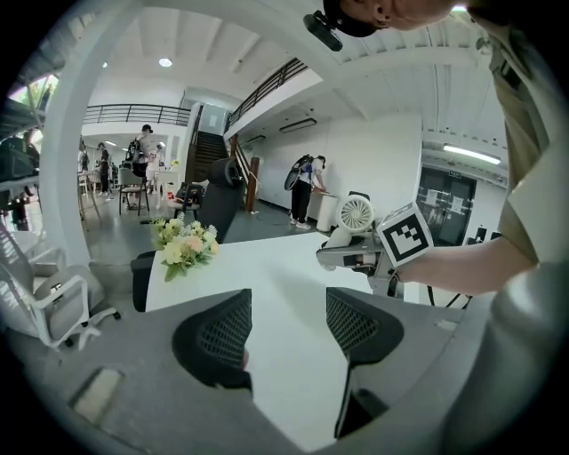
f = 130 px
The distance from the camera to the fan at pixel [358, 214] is 23 cm.
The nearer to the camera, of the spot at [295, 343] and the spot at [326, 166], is the spot at [295, 343].
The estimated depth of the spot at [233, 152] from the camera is 404 cm.
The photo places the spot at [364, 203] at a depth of 23 cm.
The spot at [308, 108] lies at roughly 239 cm from the camera.
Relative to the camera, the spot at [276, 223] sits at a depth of 264 cm.
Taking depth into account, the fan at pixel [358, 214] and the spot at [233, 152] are 491 cm apart.
